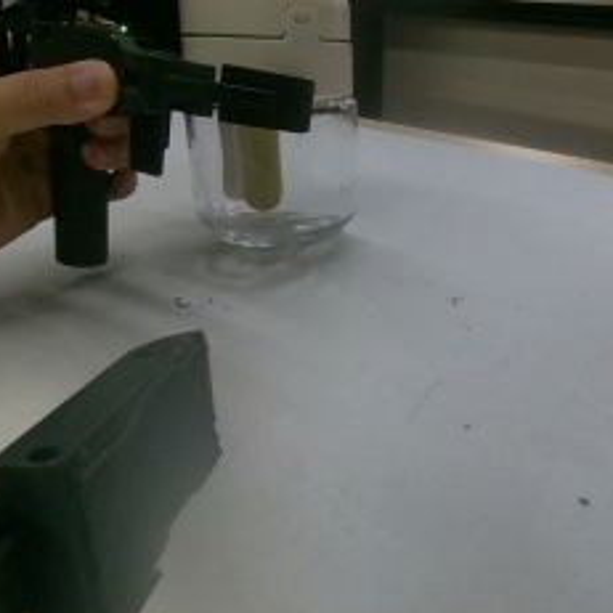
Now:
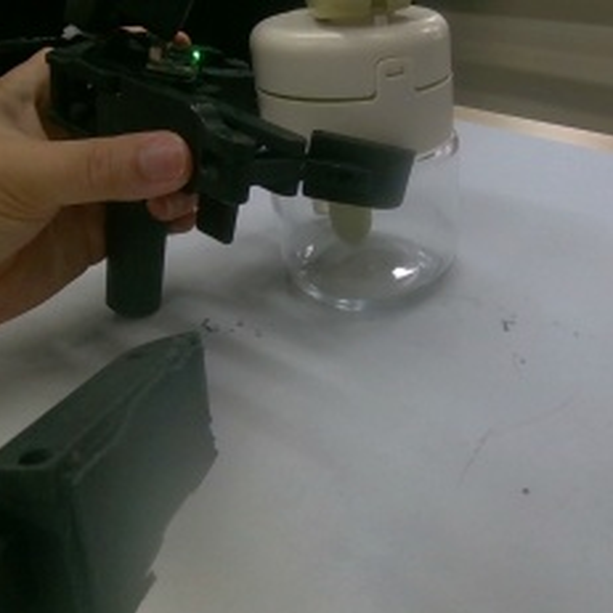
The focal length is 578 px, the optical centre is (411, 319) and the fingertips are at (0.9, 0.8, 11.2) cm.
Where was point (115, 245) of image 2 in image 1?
[60, 201]
